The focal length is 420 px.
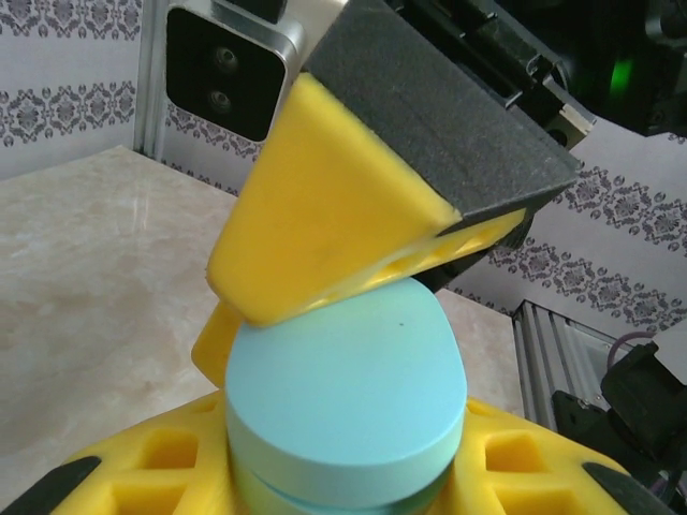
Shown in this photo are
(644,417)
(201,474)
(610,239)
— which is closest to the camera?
(201,474)

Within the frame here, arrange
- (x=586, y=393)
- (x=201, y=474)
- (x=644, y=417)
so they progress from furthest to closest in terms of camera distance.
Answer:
1. (x=586, y=393)
2. (x=644, y=417)
3. (x=201, y=474)

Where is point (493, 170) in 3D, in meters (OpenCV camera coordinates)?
(0.026, -0.015, 0.071)

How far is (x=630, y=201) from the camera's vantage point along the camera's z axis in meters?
0.600

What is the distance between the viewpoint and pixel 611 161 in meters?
0.585

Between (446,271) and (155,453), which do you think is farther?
(446,271)

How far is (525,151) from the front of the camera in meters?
0.076

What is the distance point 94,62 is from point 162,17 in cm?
13.6

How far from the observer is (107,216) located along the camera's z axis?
1.781 ft

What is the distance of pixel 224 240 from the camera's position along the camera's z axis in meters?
0.072

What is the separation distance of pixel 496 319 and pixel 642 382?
26.0 cm

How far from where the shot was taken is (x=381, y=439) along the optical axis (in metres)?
0.060

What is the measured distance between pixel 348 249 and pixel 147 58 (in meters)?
0.774

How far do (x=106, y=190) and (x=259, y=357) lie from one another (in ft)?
2.031

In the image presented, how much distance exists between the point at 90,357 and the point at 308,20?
1.138 ft

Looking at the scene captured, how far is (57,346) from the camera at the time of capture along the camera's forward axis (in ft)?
1.198

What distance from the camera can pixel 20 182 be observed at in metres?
0.542

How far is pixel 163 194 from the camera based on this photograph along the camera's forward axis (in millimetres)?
631

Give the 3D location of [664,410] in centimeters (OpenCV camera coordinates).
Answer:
(27.9, 12.7, 35.4)

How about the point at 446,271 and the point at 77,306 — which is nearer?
the point at 446,271

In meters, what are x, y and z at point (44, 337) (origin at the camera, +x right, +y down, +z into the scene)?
(-0.256, 0.067, 0.367)

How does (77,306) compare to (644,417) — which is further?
(77,306)

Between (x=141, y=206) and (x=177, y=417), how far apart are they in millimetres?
575
